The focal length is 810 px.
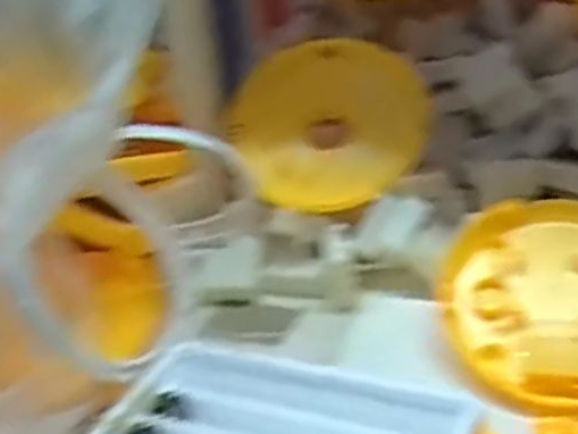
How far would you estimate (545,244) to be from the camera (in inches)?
25.64

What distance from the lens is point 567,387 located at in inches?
22.61

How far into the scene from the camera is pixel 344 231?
2.368ft

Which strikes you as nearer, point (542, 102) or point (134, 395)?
point (134, 395)

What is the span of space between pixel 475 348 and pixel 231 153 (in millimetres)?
250

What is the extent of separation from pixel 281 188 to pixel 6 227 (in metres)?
0.283

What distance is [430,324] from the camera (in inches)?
25.77

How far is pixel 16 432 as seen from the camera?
0.533m

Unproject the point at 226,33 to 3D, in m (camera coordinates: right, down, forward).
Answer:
(-0.060, -0.177, 0.789)

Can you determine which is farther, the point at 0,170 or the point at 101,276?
the point at 101,276

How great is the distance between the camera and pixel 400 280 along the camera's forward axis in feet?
2.332

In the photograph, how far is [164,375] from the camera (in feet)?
2.030

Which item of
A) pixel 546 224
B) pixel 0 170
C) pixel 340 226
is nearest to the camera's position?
pixel 0 170

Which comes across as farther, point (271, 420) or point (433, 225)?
point (433, 225)

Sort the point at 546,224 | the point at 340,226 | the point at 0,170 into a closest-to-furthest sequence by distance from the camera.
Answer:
the point at 0,170
the point at 546,224
the point at 340,226

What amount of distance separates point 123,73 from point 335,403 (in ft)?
0.893

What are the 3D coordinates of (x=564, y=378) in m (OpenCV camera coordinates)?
(0.196, 0.115, 0.573)

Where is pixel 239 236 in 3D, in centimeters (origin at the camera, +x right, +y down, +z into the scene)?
(-4.6, 1.8, 75.0)

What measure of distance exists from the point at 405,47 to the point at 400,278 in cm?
27.3

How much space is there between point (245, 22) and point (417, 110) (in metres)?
0.213

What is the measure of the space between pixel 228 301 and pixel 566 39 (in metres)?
0.414

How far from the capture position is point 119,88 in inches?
22.29

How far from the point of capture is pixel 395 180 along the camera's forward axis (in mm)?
730
